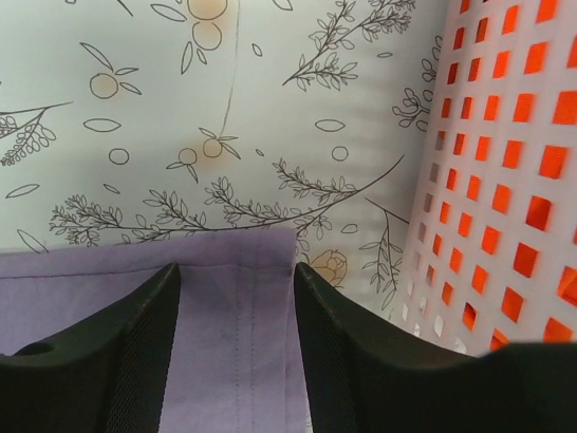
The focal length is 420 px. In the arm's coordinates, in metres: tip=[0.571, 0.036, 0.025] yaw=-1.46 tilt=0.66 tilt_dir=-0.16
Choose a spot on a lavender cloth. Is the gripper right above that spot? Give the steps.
Lavender cloth: at (233, 414)
Where the gripper would land: (230, 264)
Offset right in the image: about 0.001 m
Offset up in the image: about -0.069 m
Image right, in the arm's axes = (cos(yaw), sin(yaw)) = (cos(-1.46), sin(-1.46)) = (0.111, -0.994)
Image up, in the arm's axes = (-sin(yaw), cos(yaw)) = (0.994, 0.111)
Move = offset right * image right + offset up * image up = 0.001 * (0.111, -0.994) + (-0.069) * (0.994, 0.111) = (-0.068, -0.009) m
Target = tip + move = (0.571, 0.036) + (-0.068, -0.009) = (0.503, 0.027) m
Distance to move = sqrt((-0.068)^2 + (-0.009)^2) = 0.069 m
Lined up (within 0.02 m)? 0.069 >= 0.02, so no
